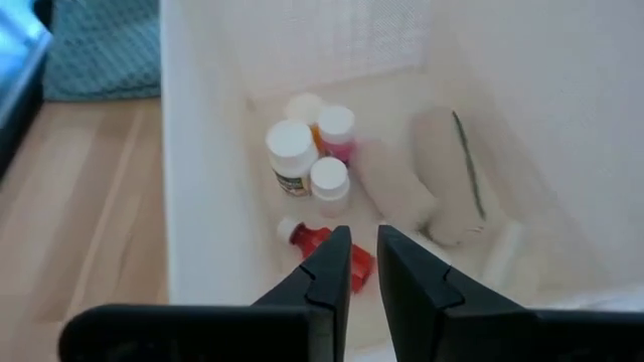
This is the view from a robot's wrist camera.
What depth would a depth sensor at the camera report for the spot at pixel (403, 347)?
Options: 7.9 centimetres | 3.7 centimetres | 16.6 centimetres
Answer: 7.9 centimetres
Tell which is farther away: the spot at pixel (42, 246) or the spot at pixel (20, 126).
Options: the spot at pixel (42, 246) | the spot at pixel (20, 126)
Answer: the spot at pixel (20, 126)
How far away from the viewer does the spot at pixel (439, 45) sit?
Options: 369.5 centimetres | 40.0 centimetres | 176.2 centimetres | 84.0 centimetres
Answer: 40.0 centimetres
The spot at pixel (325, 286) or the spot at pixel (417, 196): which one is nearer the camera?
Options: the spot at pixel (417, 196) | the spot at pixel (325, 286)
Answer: the spot at pixel (325, 286)
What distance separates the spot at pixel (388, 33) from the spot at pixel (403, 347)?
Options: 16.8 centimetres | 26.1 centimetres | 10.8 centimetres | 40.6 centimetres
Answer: 40.6 centimetres
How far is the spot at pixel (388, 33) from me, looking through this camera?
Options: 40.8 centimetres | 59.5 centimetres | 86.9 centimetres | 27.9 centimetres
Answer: 40.8 centimetres
